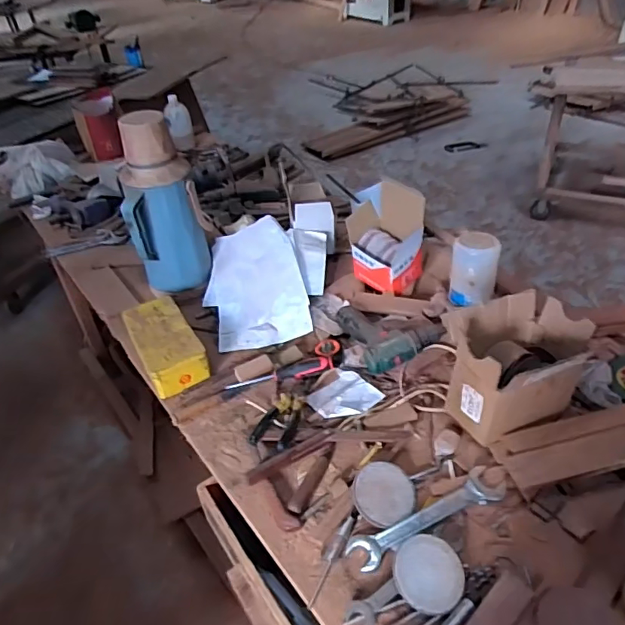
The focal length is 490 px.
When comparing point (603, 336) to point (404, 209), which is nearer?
point (603, 336)

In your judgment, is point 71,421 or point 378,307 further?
point 71,421

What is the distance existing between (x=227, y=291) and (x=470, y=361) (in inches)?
23.78

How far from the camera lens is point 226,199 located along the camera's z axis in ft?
4.734

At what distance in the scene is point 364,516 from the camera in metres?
0.730

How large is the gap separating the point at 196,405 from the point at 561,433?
24.60 inches

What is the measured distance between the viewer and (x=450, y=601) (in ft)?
2.073

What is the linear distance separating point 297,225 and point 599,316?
2.228 feet

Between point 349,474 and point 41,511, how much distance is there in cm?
114.7

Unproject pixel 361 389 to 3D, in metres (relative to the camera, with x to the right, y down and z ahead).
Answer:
(0.093, 0.147, 0.941)

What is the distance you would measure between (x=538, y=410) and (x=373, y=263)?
0.462 meters

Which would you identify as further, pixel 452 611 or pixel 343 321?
pixel 343 321

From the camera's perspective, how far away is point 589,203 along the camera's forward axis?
2406 millimetres

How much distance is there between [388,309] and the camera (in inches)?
42.23

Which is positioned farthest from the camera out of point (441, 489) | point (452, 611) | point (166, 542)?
point (166, 542)

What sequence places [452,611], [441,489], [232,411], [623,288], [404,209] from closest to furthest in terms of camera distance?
[452,611] < [441,489] < [232,411] < [404,209] < [623,288]

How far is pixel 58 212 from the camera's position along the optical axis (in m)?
1.573

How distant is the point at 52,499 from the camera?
149.4 cm

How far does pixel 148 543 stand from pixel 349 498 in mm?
845

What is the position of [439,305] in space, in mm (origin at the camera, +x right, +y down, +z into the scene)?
(270, -15, 1046)

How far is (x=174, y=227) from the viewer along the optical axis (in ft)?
3.593

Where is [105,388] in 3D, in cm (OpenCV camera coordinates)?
(-74.1, 27.0, 177.5)

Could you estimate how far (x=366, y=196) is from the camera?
1375 mm
